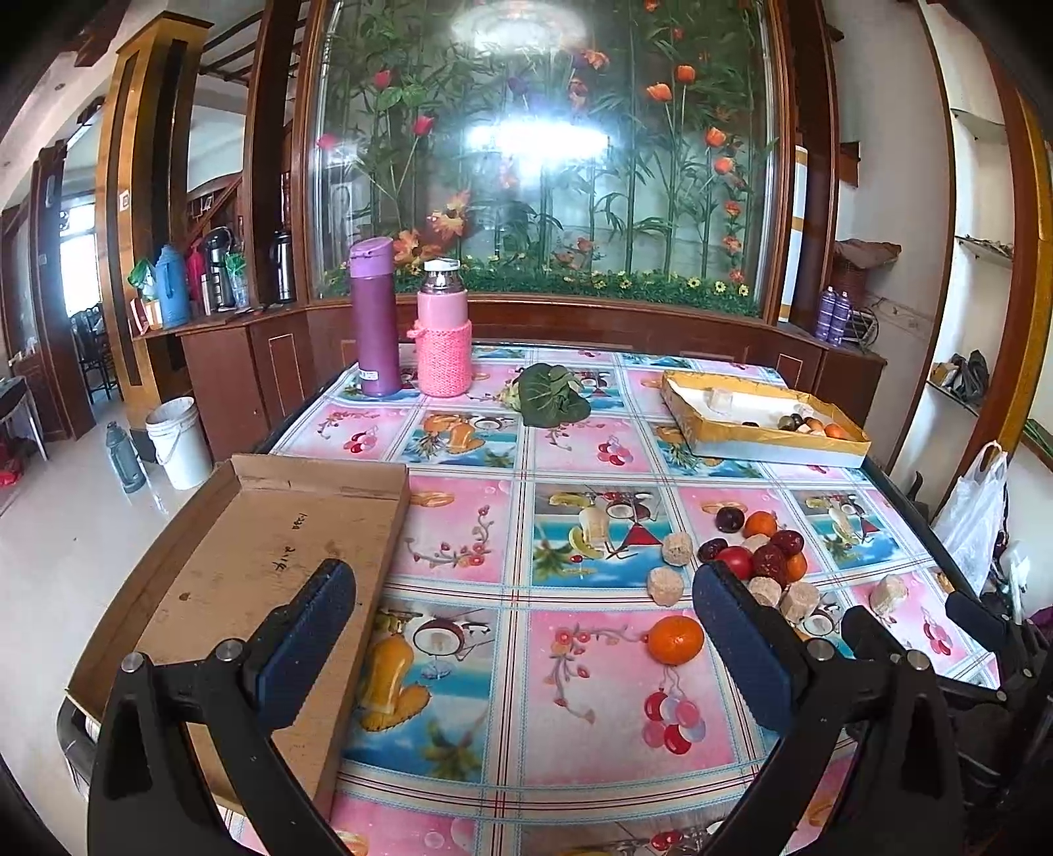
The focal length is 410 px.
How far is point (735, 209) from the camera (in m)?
1.209
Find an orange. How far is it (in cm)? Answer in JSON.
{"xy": [674, 640], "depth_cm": 21.6}
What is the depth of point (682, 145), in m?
1.093
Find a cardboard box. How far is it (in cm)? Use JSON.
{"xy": [239, 551], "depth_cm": 27.6}
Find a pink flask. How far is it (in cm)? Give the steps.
Position in the image: (440, 331)
Edges: (412, 327), (471, 327)
Span in the image = 471 − 412 = 59 px
True span ≈ 7.9 cm
Depth = focal length × true span / span in the image = 410 × 7.9 / 59 = 54.9 cm
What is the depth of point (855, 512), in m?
0.352
